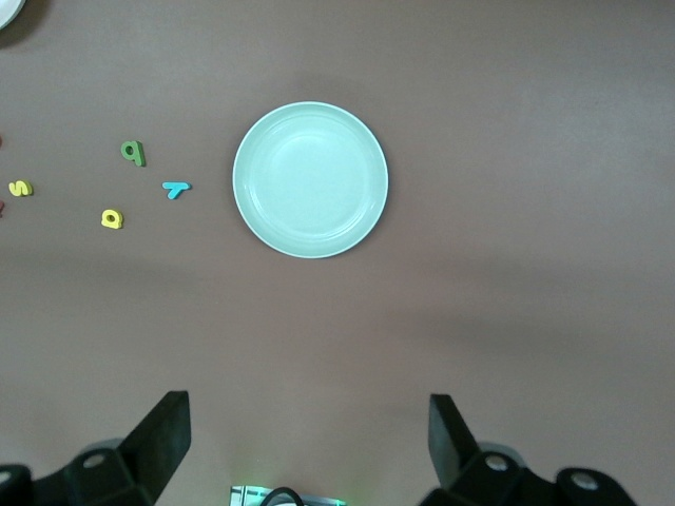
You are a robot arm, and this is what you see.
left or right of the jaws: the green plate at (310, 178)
left
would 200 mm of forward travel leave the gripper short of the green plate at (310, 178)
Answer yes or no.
yes
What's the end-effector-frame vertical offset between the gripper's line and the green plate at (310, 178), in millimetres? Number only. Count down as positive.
-116
